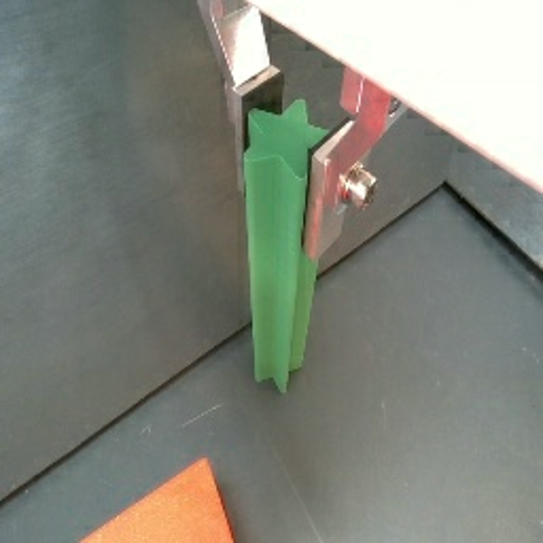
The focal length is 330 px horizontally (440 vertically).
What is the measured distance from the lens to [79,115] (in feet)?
0.633

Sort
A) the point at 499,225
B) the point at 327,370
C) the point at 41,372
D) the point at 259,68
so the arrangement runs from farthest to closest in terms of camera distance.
the point at 499,225 > the point at 327,370 > the point at 41,372 > the point at 259,68

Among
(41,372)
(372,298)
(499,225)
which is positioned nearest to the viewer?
(41,372)

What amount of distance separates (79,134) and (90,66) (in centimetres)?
3.0

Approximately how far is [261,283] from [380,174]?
0.170 meters

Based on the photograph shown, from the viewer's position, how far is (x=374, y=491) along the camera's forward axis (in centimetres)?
20.5

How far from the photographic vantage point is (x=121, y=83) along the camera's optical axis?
0.201 metres

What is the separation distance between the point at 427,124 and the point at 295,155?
24.2 cm

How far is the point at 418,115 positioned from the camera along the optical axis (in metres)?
0.304

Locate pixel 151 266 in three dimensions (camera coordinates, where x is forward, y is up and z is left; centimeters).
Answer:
(21.7, 0.4, 7.4)

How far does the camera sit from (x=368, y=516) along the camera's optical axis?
7.81 inches

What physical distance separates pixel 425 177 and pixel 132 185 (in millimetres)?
260

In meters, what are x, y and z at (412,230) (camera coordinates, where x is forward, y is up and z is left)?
(0.306, 0.030, -0.137)

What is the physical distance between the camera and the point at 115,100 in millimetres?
200

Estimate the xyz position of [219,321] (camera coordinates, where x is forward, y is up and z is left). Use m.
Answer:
(0.240, -0.026, 0.033)

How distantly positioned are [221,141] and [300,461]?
0.168 m

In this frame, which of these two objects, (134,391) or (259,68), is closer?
(259,68)

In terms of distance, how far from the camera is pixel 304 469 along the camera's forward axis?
21.0cm

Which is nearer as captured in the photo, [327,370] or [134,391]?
[134,391]

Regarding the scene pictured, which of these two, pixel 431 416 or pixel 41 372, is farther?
pixel 431 416

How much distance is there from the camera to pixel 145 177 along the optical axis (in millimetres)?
211

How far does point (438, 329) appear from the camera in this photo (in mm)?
258

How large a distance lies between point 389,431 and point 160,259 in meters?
0.175
